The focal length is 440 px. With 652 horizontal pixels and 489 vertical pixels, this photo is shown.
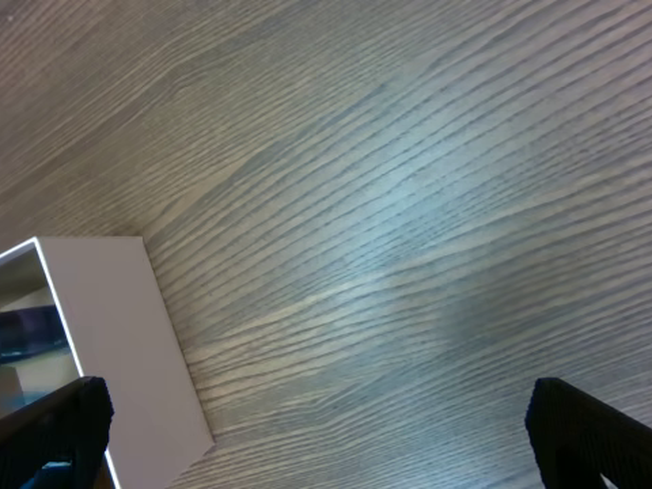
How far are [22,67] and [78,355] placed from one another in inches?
12.31

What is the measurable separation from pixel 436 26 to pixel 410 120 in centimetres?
6.8

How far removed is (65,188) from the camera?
1.307 feet

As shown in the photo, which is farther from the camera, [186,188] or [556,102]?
[186,188]

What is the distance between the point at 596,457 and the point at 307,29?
336mm

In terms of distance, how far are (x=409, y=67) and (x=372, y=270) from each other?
0.149 meters

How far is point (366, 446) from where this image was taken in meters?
0.325

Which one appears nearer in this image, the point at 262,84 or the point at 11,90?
the point at 262,84

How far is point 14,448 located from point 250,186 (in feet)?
0.963

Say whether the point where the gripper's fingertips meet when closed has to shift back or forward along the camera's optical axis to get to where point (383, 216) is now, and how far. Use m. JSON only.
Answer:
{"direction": "forward", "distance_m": 0.226}

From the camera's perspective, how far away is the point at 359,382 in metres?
0.326

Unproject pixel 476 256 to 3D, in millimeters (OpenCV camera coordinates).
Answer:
(103, 8, 305)

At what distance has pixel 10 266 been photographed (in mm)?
307

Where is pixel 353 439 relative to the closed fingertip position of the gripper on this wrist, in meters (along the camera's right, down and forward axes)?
(0.024, 0.110, 0.232)

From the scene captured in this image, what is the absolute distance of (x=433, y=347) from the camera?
312 mm

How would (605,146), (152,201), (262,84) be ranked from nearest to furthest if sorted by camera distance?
(605,146), (262,84), (152,201)

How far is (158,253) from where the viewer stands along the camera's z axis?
0.371 m

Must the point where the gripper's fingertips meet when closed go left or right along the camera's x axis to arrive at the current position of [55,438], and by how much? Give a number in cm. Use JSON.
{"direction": "left", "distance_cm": 4.5}

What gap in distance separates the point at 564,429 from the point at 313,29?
326mm

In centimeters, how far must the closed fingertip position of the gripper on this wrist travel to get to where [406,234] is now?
23.4

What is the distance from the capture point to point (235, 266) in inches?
13.86

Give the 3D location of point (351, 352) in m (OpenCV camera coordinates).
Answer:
(0.018, 0.080, 0.328)

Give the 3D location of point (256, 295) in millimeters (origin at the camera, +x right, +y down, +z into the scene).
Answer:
(-55, 40, 348)

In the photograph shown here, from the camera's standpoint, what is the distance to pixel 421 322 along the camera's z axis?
0.314 meters

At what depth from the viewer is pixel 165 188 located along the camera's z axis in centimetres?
37.0

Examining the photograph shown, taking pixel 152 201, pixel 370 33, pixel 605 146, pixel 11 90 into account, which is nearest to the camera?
pixel 605 146

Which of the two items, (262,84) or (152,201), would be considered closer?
(262,84)
